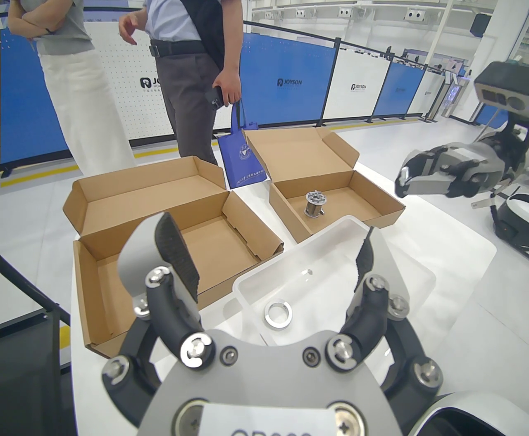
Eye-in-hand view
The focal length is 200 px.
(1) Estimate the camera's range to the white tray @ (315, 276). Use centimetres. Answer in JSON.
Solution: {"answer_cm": 42.2}
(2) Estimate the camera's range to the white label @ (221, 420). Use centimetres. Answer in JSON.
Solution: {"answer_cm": 4.8}
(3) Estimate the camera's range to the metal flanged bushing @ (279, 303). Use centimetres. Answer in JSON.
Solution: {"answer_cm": 36.6}
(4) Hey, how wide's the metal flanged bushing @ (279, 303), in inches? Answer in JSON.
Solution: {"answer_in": 2.0}
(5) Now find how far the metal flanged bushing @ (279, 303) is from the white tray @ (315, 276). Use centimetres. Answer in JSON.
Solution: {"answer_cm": 10.3}
